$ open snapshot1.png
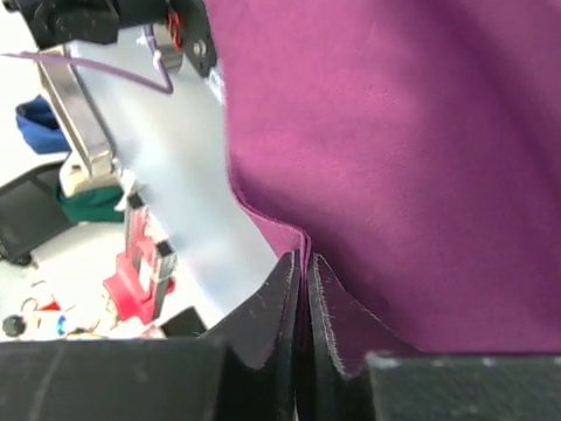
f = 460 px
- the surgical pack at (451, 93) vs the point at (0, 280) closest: the surgical pack at (451, 93)
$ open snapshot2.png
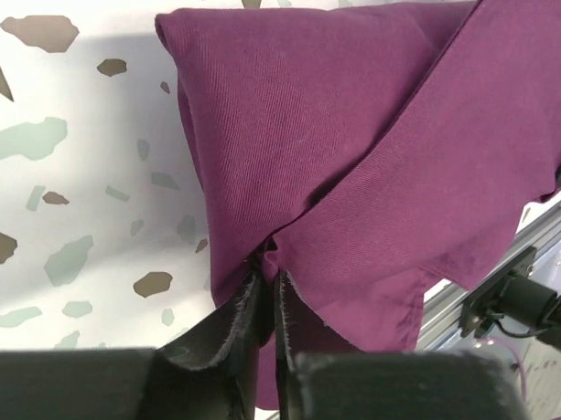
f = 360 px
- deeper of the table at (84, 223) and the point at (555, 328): the point at (555, 328)
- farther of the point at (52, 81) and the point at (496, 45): the point at (496, 45)
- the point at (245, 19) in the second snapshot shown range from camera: 4.3 inches
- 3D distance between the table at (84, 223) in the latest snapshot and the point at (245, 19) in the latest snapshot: 4.1 inches
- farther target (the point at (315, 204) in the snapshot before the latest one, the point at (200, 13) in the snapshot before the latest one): the point at (200, 13) in the snapshot before the latest one
